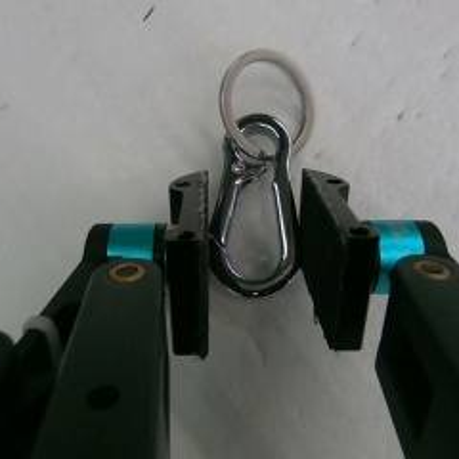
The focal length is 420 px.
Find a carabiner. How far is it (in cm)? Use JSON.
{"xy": [243, 171], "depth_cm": 10.2}
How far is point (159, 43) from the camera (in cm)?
13.0
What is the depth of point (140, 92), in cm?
12.5
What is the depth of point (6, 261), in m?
0.112
